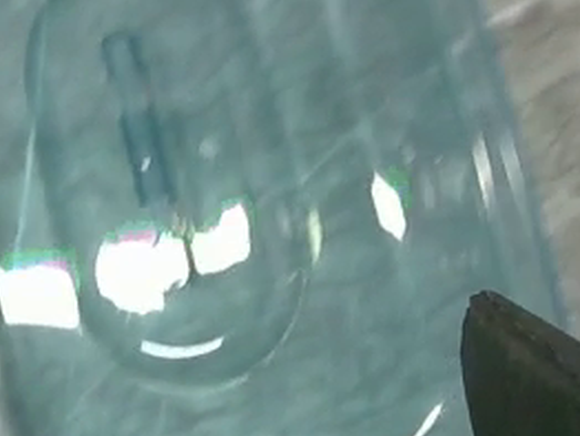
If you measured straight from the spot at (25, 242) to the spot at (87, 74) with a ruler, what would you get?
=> 75 mm
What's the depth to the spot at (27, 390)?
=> 355 mm
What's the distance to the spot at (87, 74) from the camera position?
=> 355 mm
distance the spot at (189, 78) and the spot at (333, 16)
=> 62 mm
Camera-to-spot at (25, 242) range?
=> 358 mm
